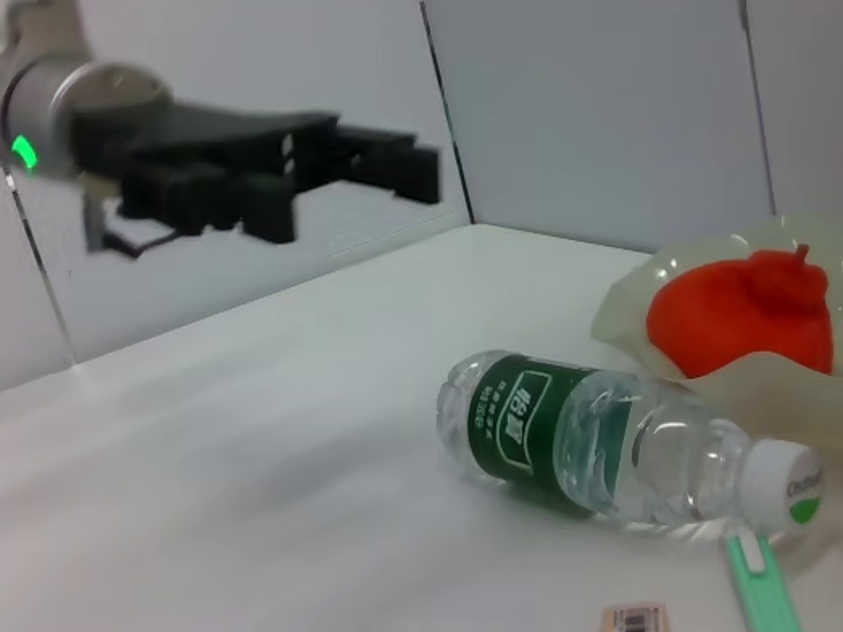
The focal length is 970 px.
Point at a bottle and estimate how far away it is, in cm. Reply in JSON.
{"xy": [627, 445], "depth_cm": 39.6}
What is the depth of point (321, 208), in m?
0.933
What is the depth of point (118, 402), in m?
0.712
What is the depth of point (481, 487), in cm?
47.0
